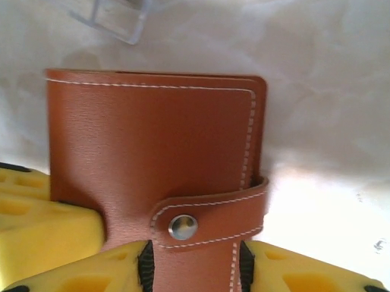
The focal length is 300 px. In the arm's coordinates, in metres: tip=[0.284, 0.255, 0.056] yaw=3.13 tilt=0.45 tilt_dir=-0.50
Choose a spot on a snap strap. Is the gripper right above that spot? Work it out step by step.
Snap strap: pixel (210, 218)
Going straight down, the gripper lands at: (217, 224)
Gap right in the image ≈ -0.003 m
Gap up in the image ≈ 0.002 m
Image right, in the arm's axes = (cos(yaw), sin(yaw)) = (cos(3.13), sin(3.13)) = (-1.000, 0.012)
Image up, in the arm's axes = (-sin(yaw), cos(yaw)) = (-0.012, -1.000)
Move = gap right · image right + gap up · image up = -0.003 · (-1.000, 0.012) + 0.002 · (-0.012, -1.000) = (0.003, -0.002) m
Target = tip + move = (0.284, 0.255) + (0.003, -0.002) = (0.287, 0.253) m
Distance to move = √(0.003² + (-0.002)²) = 0.004 m
Lined up (within 0.02 m)? 0.004 < 0.02, so yes
